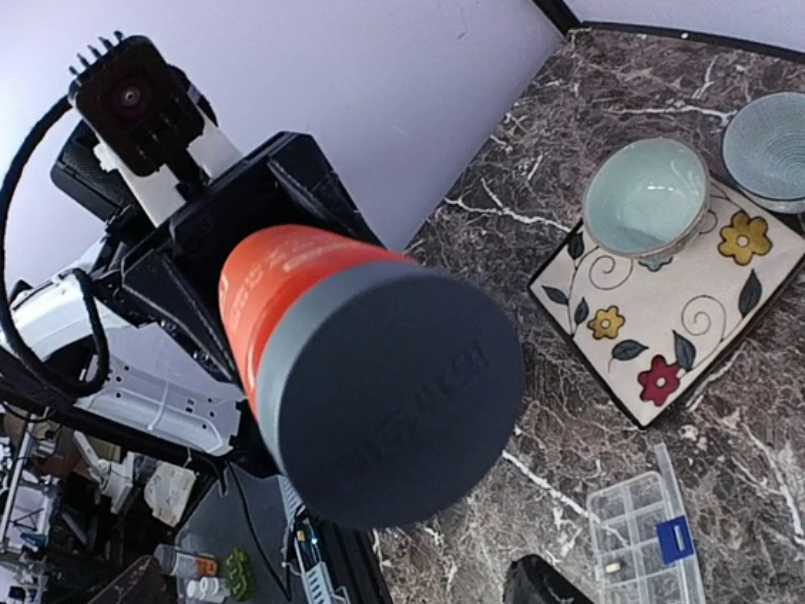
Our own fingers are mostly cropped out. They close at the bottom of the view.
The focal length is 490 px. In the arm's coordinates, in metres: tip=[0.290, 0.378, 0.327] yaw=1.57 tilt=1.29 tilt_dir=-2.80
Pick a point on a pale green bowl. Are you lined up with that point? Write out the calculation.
Pale green bowl: pixel (646, 195)
Going straight down, the gripper lands at: (685, 592)
Offset right in the image ≈ 0.102 m (measured parallel to the ground, though from here the point appears left of the landing spot)
Offset up in the image ≈ 0.303 m
Image right, in the arm's axes = (cos(yaw), sin(yaw)) = (cos(1.57), sin(1.57)) = (0.001, 1.000)
Image up, in the arm's axes = (-sin(yaw), cos(yaw)) = (-1.000, 0.001)
Move = offset right · image right + offset up · image up = 0.102 · (0.001, 1.000) + 0.303 · (-1.000, 0.001) = (-0.303, 0.102) m
New position = tip + move = (0.290, 0.378) + (-0.303, 0.102) = (-0.013, 0.480) m
Length of the move = √((-0.303)² + 0.102²) = 0.320 m
Lined up (within 0.02 m)? 0.320 ≥ 0.02, so no
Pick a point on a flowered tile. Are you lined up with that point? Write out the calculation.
Flowered tile: pixel (650, 324)
Going straight down, the gripper lands at: (685, 592)
Offset right in the image ≈ 0.044 m (measured parallel to the ground, though from here the point appears left of the landing spot)
Offset up in the image ≈ 0.213 m
Image right, in the arm's axes = (cos(yaw), sin(yaw)) = (cos(1.57), sin(1.57)) = (0.001, 1.000)
Image up, in the arm's axes = (-sin(yaw), cos(yaw)) = (-1.000, 0.001)
Move = offset right · image right + offset up · image up = 0.044 · (0.001, 1.000) + 0.213 · (-1.000, 0.001) = (-0.213, 0.044) m
New position = tip + move = (0.290, 0.378) + (-0.213, 0.044) = (0.077, 0.422) m
Length of the move = √((-0.213)² + 0.044²) = 0.217 m
Lined up (within 0.02 m)? 0.217 ≥ 0.02, so no
